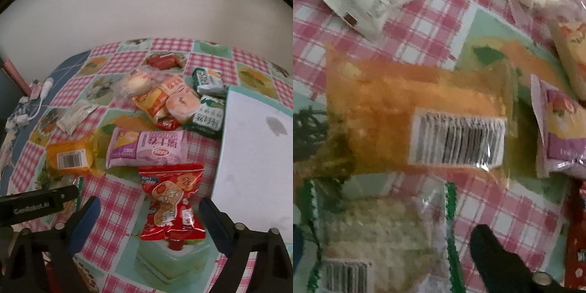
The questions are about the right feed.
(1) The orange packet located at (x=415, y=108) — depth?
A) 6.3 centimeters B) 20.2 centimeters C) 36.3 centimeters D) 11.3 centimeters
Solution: D)
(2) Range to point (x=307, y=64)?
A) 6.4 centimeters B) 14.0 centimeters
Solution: B)
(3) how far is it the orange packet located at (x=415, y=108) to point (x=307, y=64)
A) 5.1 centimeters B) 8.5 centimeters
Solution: B)
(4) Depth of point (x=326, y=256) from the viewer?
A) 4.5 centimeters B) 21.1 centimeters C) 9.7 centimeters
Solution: C)
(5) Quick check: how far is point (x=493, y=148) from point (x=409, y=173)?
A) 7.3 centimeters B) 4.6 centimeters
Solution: B)
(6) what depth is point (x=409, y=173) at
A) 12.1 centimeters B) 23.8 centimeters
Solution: A)
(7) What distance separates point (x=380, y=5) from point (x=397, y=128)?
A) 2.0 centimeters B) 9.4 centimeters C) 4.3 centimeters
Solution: B)
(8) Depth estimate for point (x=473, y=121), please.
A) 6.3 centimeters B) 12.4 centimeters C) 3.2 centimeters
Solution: B)
